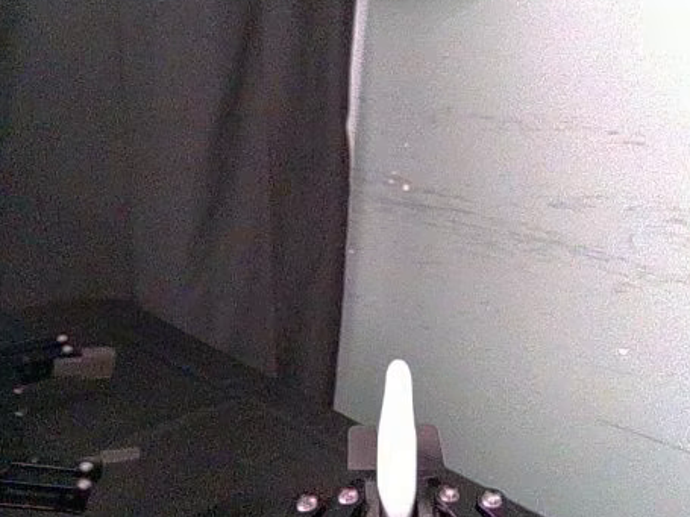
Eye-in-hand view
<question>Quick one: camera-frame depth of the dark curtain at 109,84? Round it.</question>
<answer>Somewhere near 72 cm.</answer>
